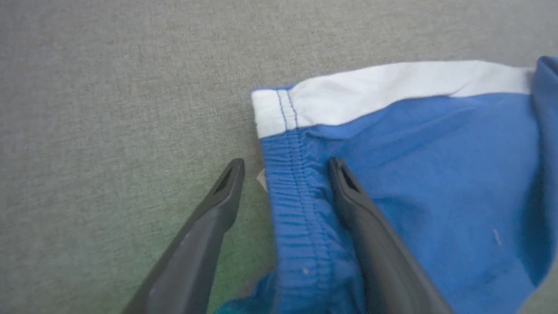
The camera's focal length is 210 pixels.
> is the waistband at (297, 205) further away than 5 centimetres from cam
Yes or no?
yes
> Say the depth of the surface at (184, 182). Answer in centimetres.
roughly 10.6 centimetres
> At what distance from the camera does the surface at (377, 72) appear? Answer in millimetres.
roughly 134 millimetres
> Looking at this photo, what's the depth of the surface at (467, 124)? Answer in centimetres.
roughly 13.3 centimetres
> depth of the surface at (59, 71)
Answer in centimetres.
roughly 11.4 centimetres
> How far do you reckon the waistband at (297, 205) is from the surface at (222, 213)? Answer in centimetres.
roughly 3.3 centimetres
